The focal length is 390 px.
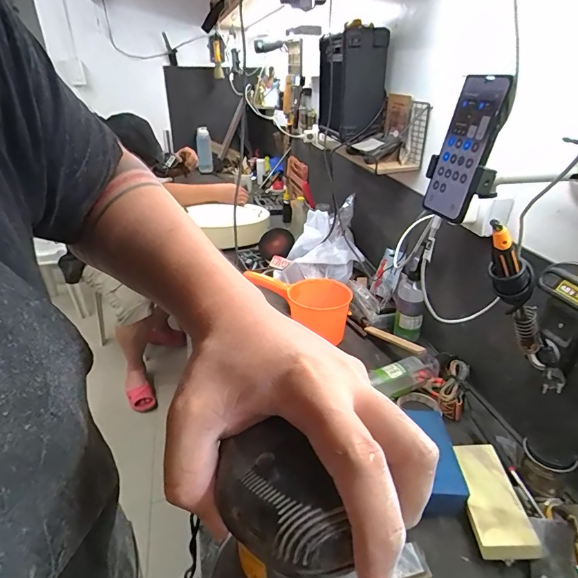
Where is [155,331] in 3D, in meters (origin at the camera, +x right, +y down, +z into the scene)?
(-0.745, 0.237, 2.172)

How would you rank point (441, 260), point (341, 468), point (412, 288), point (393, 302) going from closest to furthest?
point (341, 468) → point (441, 260) → point (412, 288) → point (393, 302)

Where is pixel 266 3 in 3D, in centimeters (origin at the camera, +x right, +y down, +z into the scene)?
(-6.8, -86.4, 117.9)

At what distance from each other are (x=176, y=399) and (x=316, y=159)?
1495 millimetres

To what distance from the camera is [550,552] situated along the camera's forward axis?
0.513 metres

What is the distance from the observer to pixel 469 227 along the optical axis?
719 millimetres

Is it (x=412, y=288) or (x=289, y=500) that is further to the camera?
(x=412, y=288)

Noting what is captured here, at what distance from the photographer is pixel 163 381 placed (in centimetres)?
192.5

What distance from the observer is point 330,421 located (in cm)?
16.5

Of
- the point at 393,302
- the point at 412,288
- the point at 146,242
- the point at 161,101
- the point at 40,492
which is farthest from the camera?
the point at 161,101

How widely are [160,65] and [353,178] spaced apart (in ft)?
5.953

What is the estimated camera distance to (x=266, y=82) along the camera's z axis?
7.121 ft

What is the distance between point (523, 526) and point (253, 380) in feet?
1.813

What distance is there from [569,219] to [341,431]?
0.600m

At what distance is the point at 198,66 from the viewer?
7.957 feet

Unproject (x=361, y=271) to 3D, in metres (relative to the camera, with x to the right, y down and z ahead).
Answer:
(0.221, -0.053, 1.179)

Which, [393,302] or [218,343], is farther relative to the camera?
[393,302]

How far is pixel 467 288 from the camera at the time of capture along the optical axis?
32.64 inches

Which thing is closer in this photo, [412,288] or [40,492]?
[40,492]

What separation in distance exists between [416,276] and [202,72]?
2168 mm

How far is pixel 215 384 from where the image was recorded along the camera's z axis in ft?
0.661

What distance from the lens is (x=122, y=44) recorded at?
89.40 inches
